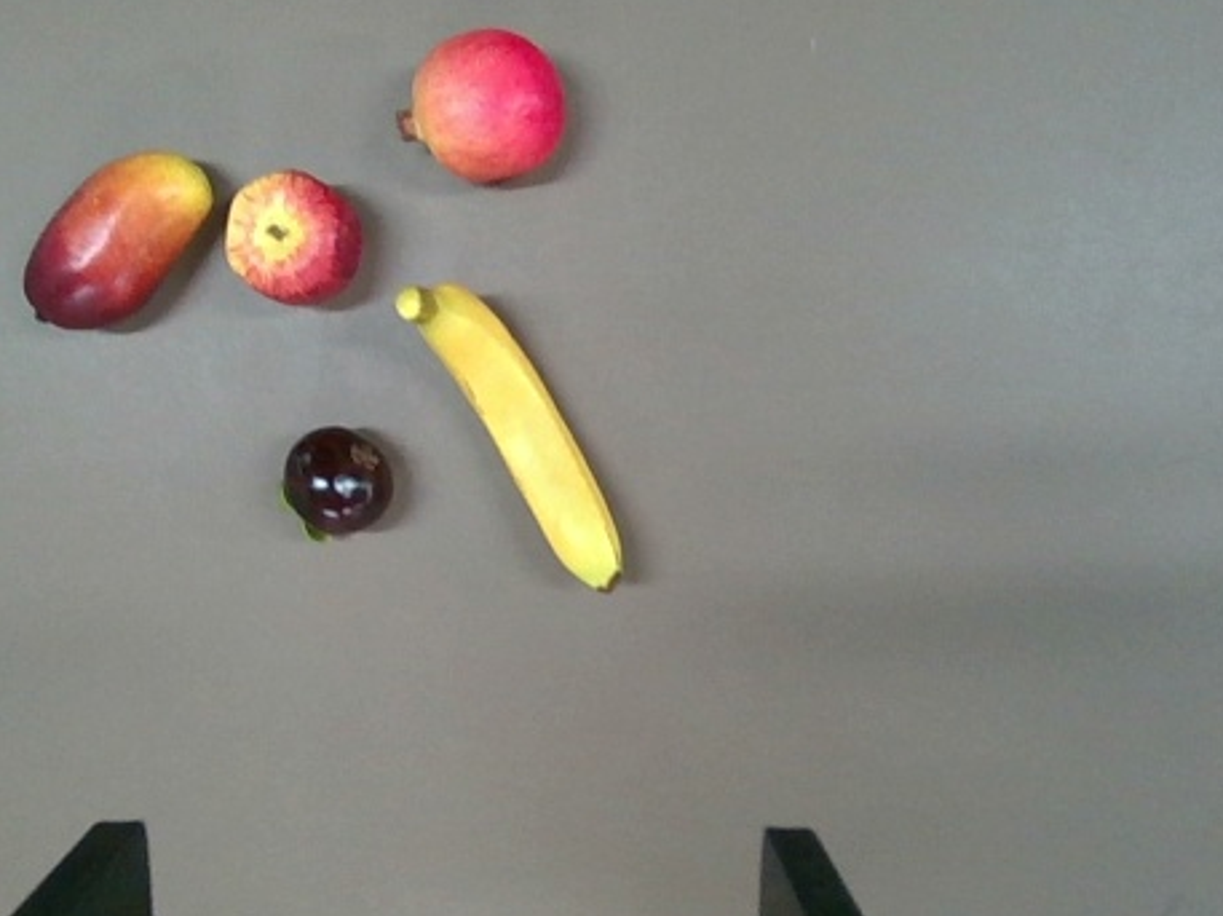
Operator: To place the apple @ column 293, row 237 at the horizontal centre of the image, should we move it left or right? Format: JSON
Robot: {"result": "right"}
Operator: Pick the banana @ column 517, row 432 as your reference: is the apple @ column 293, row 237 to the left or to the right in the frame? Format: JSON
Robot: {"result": "left"}
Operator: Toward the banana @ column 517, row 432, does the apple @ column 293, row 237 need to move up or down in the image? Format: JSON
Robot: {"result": "down"}
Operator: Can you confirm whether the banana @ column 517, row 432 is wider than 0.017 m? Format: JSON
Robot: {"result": true}
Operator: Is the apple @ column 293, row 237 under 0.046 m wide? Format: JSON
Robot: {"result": false}
